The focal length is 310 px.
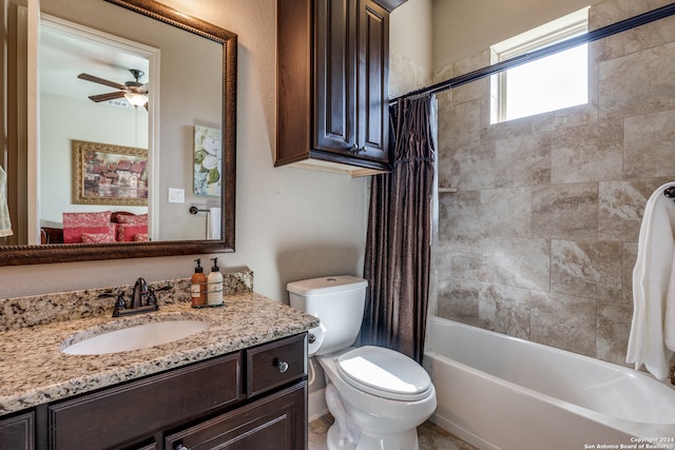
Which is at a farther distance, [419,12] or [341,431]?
[419,12]

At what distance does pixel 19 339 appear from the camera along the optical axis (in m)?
0.91

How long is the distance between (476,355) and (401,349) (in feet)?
2.30

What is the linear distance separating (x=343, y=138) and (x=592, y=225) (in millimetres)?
1538

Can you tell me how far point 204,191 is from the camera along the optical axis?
4.69 ft

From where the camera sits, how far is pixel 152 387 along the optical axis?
0.78 meters

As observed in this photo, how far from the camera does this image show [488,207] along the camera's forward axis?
7.38 ft

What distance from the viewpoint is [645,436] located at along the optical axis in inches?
45.4

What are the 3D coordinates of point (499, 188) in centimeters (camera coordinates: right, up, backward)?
(113, 26, -220)

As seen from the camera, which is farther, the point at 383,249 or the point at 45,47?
the point at 383,249

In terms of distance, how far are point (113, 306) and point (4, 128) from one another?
27.2 inches

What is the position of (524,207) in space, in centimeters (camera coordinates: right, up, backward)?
(124, 12, -208)

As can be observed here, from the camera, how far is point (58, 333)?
0.97 metres

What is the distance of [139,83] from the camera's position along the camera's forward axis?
1.28m

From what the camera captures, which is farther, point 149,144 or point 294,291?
point 294,291

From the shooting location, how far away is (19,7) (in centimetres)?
107

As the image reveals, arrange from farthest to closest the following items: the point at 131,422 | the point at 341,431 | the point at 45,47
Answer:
the point at 341,431
the point at 45,47
the point at 131,422

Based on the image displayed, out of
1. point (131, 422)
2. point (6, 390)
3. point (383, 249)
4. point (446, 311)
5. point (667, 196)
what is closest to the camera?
point (6, 390)

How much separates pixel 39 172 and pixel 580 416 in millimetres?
2263

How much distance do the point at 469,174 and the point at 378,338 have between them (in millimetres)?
1373

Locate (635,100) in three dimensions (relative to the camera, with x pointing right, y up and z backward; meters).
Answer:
(1.60, 0.67, -1.69)

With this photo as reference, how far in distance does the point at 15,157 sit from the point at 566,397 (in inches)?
109

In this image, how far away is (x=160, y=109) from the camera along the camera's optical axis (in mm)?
1318
